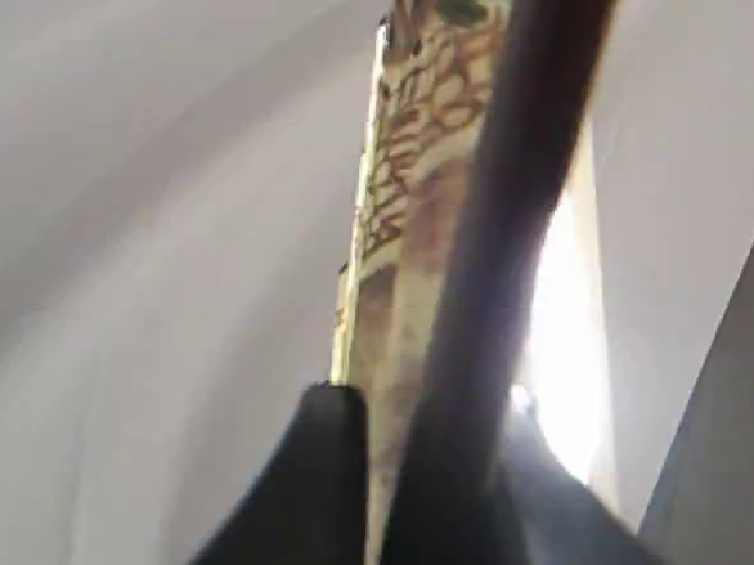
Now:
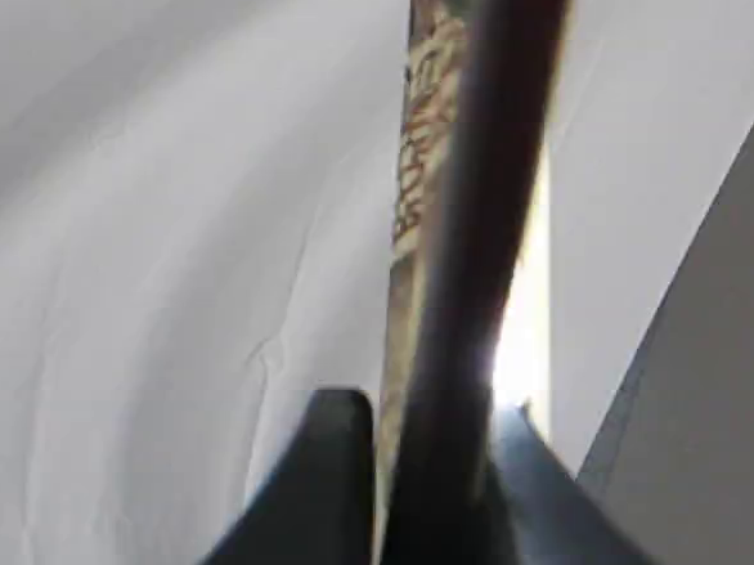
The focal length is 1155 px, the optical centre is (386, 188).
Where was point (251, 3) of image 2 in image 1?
[270, 101]
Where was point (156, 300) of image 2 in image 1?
[190, 403]
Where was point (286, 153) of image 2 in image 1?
[312, 247]
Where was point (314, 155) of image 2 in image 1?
[340, 247]
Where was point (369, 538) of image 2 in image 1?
on the gripper
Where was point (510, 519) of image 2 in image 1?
on the gripper
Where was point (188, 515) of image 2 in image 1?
out of view
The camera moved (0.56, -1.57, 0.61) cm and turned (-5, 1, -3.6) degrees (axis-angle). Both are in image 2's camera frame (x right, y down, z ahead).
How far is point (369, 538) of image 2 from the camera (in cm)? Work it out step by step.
Same point in image 1: it moves with the camera, so can't triangulate
Depth by eye ≈ 8.9 cm
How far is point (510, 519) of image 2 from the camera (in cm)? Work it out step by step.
Same point in image 1: it moves with the camera, so can't triangulate
Depth by eye ≈ 8.7 cm
